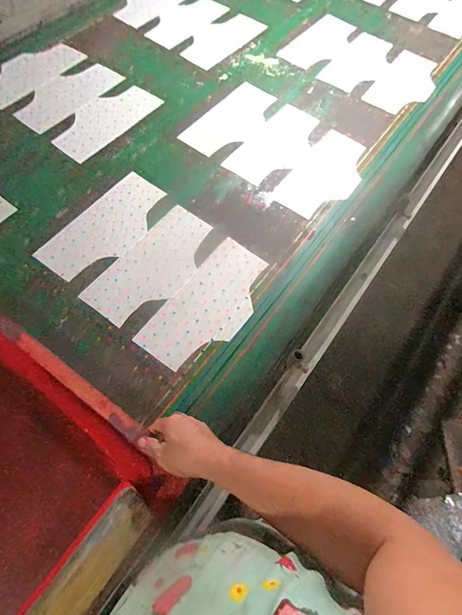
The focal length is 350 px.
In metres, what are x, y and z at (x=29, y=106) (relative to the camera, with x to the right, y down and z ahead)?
(-0.564, -0.564, 0.988)

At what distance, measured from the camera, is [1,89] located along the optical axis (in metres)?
1.001

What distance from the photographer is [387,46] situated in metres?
1.186

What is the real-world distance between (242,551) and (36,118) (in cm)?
111.5

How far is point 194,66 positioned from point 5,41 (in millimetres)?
651

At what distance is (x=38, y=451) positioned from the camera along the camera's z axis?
62.5 cm

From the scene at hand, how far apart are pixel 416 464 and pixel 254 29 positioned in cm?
176.0

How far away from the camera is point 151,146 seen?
3.034 feet

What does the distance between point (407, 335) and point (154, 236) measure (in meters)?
1.454

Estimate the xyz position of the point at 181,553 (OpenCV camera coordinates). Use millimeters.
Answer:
(-59, 290, 421)

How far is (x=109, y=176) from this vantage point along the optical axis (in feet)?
2.859

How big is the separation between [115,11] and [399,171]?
1130mm

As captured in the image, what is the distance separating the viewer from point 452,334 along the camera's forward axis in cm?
177.3

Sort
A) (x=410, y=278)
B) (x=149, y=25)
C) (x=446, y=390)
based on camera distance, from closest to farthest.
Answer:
(x=149, y=25)
(x=446, y=390)
(x=410, y=278)

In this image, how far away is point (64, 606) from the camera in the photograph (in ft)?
1.557

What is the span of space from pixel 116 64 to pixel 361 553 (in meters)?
1.329

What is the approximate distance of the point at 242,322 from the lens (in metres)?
0.720

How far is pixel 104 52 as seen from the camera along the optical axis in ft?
3.666

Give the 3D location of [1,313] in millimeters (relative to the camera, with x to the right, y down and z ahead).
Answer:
(-448, 11, 692)

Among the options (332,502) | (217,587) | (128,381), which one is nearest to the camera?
(217,587)

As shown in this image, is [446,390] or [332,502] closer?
[332,502]

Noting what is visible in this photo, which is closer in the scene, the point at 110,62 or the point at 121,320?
the point at 121,320

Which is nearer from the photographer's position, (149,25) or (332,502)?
(332,502)
